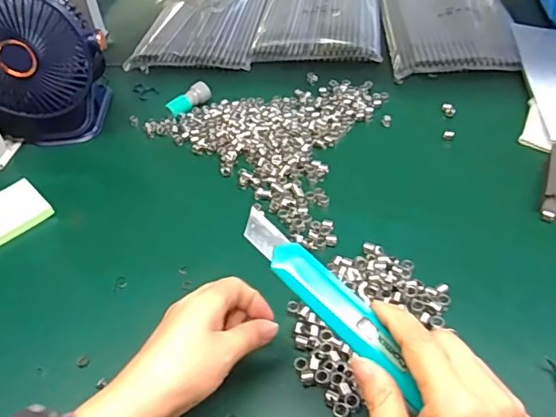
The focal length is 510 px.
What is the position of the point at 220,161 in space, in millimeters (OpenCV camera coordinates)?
(-64, -53, 569)

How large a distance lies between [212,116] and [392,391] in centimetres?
44.3

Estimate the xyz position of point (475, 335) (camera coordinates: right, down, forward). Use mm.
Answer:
(149, 96, 388)

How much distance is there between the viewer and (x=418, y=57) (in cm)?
68.4

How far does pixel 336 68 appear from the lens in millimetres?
700

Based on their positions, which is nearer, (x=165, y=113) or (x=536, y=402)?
(x=536, y=402)

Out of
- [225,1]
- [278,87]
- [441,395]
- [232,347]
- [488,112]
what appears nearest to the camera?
[441,395]

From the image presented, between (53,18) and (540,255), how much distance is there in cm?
53.9

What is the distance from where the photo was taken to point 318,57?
72.4 cm

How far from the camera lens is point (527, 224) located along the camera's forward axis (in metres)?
0.476

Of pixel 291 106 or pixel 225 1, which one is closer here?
pixel 291 106

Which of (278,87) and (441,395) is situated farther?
(278,87)

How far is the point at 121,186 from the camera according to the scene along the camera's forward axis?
1.858 ft

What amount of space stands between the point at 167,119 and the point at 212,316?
367 millimetres

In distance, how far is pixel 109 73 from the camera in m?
0.754

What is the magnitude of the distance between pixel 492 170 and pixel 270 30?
407 mm

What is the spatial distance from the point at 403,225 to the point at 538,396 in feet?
0.613

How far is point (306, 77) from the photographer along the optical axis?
27.27 inches

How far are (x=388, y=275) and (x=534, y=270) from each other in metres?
0.128

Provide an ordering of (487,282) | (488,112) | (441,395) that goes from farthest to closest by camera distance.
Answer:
(488,112), (487,282), (441,395)

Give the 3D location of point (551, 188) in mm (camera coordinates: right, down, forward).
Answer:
(250, -19, 470)

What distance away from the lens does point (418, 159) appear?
0.563 m

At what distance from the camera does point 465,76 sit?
0.666 metres
